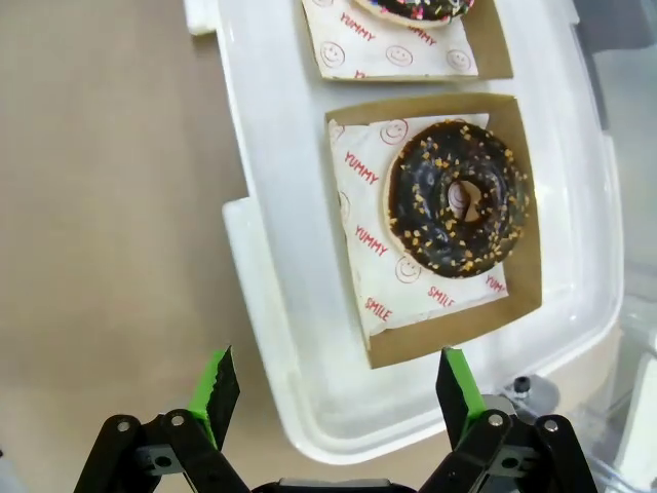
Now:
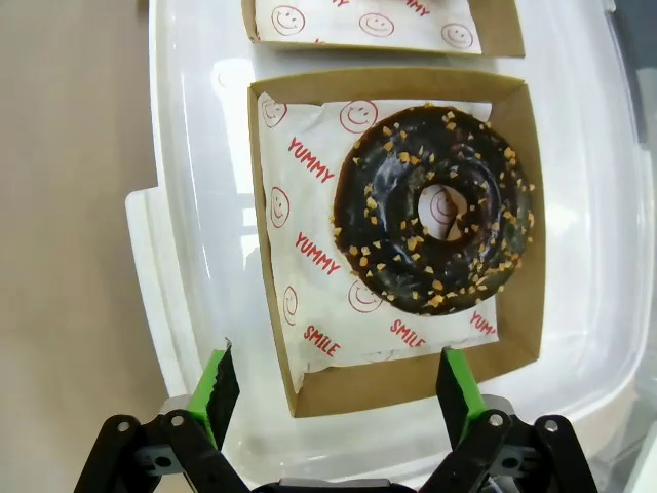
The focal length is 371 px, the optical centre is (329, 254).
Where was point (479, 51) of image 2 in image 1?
[476, 72]
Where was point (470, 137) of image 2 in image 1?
[481, 143]
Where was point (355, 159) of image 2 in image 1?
[402, 166]
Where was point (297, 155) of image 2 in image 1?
[351, 165]
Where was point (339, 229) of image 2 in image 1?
[394, 219]
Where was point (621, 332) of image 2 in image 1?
[602, 284]
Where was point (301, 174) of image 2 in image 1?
[355, 179]
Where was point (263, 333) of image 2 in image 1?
[333, 308]
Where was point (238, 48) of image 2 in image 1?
[294, 78]
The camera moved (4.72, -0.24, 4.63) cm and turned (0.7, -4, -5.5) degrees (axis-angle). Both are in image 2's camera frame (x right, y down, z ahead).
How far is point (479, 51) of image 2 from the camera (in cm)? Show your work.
Same point in image 1: (476, 72)
Lens distortion: too large to triangulate
Depth ≈ 16.6 cm
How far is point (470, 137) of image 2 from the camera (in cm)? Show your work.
Same point in image 1: (481, 143)
Lens distortion: too large to triangulate
Depth ≈ 14.6 cm
